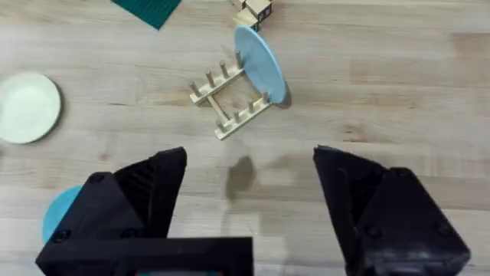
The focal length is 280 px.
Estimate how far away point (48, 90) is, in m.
0.45
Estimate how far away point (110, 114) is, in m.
0.44
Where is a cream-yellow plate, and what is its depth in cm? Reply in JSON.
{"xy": [29, 93], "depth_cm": 45.2}
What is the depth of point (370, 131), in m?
0.42
